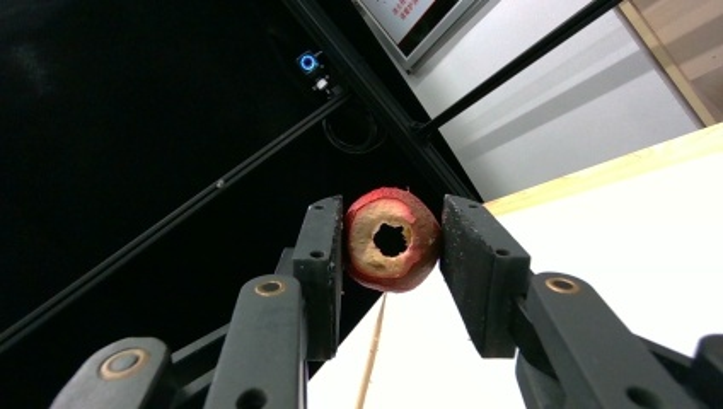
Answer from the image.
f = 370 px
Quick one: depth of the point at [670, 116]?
Roughly 122 centimeters from the viewpoint.
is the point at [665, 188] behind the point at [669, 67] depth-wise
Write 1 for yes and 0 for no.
0
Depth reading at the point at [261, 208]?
Its depth is about 130 centimeters.
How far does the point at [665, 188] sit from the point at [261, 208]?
Around 117 centimeters.
